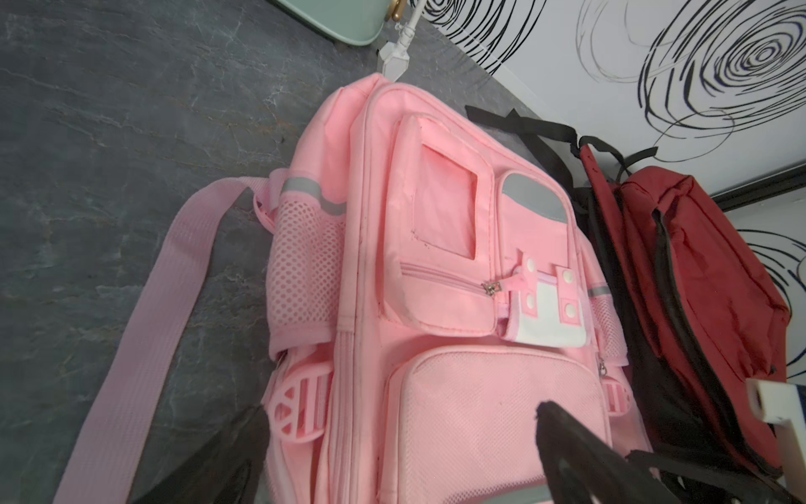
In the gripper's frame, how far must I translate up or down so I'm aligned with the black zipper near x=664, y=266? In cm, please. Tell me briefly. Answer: Move the gripper 6.6 centimetres down.
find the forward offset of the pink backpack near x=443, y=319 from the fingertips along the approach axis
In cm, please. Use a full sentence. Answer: Along the gripper's pointing direction, the pink backpack near x=443, y=319 lies ahead of the fingertips by 9.0 centimetres.
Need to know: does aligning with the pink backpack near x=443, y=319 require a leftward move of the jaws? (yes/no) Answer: no
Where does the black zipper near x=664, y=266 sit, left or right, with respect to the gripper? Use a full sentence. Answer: Relative to the end effector, the black zipper near x=664, y=266 falls on the right.
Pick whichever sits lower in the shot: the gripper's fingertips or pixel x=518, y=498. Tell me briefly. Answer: Pixel x=518, y=498 is lower in the shot.
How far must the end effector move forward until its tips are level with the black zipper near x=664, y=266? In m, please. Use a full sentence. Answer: Only counting the approach direction, the black zipper near x=664, y=266 is forward of the fingertip plane by 0.215 metres.
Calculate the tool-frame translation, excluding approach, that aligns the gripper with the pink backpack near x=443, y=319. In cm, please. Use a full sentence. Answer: The gripper should go 2.9 centimetres to the right and 3.5 centimetres down.
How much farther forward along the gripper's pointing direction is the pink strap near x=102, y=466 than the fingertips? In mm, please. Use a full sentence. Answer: Measured along the approach axis, the fingertips are short of the pink strap near x=102, y=466 by 16 millimetres.
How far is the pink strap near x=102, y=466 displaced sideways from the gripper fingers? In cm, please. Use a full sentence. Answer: The lateral move that lines the hand up with the pink strap near x=102, y=466 is 14.5 centimetres to the left.
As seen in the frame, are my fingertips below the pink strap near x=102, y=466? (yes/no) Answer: No.
